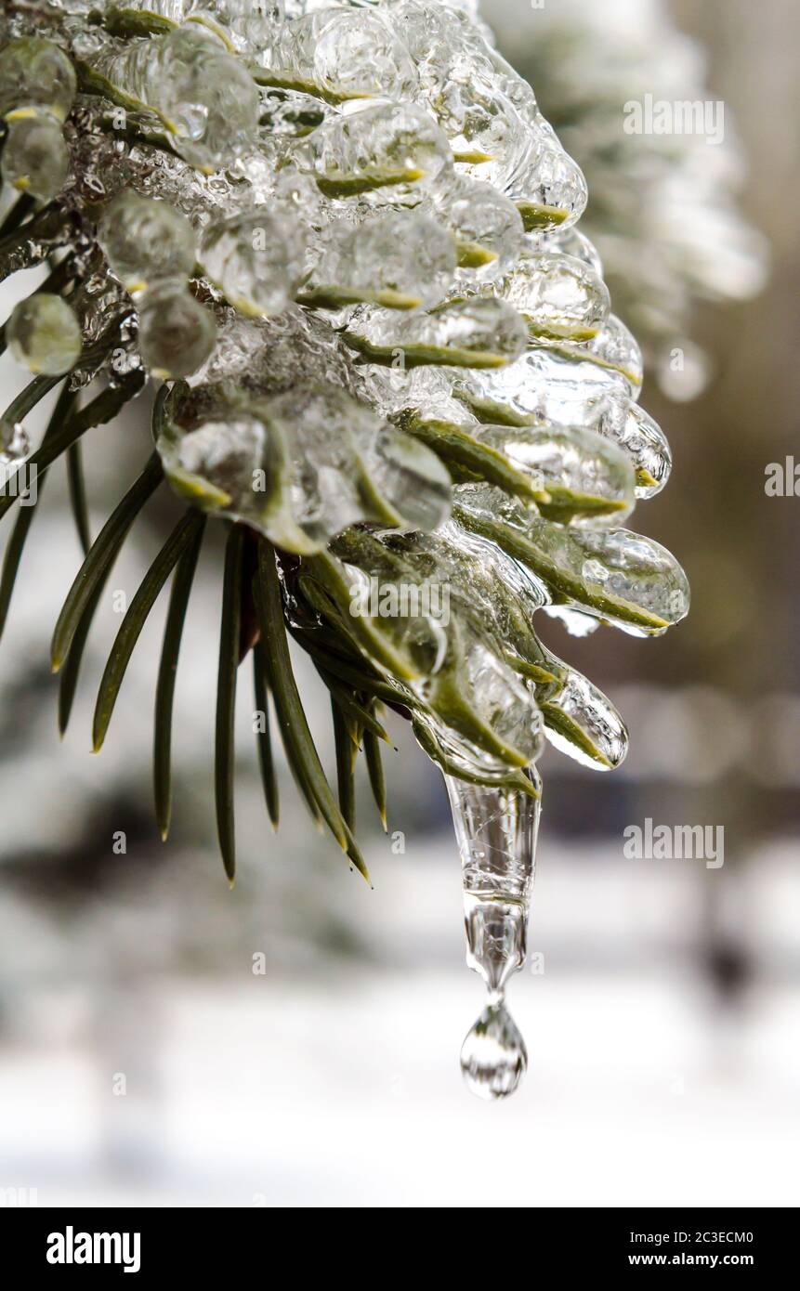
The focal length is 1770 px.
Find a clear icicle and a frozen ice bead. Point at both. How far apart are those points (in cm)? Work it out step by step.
Clear icicle: at (494, 919), depth ≈ 14.0 cm
Frozen ice bead: at (442, 334), depth ≈ 12.3 cm
Gap across the image ≈ 4.4 cm
Depth gap = 14.0 - 12.3 = 1.7 cm
Total distance = √(gap across the image² + depth gap²) = √(4.4² + 1.7²) = 4.7 cm
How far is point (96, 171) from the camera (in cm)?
13.7
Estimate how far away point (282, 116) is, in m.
0.13
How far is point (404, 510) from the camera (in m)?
0.11
